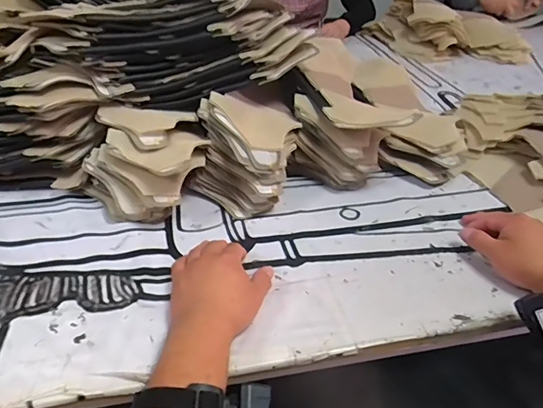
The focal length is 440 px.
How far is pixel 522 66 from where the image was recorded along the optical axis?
48.47 inches

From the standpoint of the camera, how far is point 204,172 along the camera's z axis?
689mm

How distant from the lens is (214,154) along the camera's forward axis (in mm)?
670

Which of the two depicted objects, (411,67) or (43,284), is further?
(411,67)

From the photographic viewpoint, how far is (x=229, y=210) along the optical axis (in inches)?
26.74

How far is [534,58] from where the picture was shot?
1.254m

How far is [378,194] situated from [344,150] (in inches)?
4.05

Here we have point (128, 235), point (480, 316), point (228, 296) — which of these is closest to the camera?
point (228, 296)

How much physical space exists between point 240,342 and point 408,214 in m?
0.340

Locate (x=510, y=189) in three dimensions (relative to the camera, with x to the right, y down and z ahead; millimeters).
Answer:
(393, -24, 725)

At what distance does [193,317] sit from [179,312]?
21 mm

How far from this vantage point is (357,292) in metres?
0.543

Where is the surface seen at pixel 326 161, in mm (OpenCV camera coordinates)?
(89, -69, 716)

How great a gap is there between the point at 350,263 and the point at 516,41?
3.448 feet

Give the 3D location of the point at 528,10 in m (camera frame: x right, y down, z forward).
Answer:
(0.944, -0.711, 1.617)

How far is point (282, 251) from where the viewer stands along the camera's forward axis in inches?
23.94

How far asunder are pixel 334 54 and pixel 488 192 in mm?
390

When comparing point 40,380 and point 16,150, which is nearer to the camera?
point 40,380

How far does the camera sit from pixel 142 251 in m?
0.610

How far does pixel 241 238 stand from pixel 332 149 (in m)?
0.207

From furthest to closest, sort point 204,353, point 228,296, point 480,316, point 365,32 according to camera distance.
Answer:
point 365,32 > point 480,316 > point 228,296 > point 204,353

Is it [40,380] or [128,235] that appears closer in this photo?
[40,380]

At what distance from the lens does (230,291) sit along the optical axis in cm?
47.9
